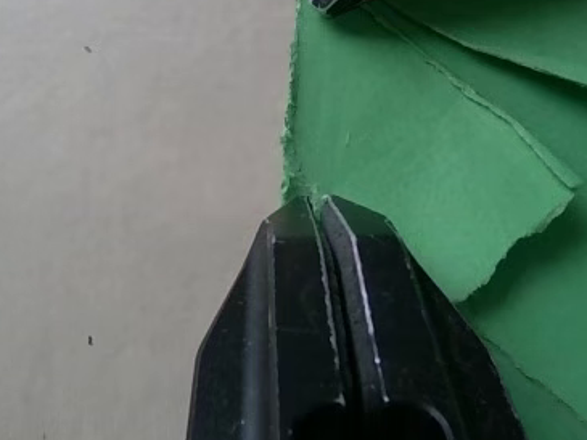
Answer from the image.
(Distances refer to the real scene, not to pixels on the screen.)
distance from the spot at pixel [443, 333] to the spot at pixel [303, 7]:
7 cm
Euclidean distance the spot at pixel [127, 21] to the spot at pixel [521, 39]:
7 cm
front-most of the spot at pixel [5, 161], the spot at pixel [443, 333]:
the spot at pixel [443, 333]
the spot at pixel [472, 98] distance to camera:
11 cm
the spot at pixel [142, 330] z-depth:
10 cm
est. distance the spot at pixel [142, 330] to the spot at pixel [5, 161]:
4 cm
the spot at pixel [521, 39] z-depth:
11 cm
